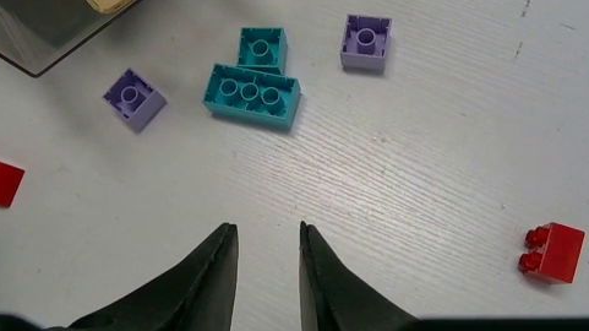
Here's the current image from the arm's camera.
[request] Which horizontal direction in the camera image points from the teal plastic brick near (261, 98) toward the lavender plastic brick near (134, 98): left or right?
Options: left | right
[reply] left
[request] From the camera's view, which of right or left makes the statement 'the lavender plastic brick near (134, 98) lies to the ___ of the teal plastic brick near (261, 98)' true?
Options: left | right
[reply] left
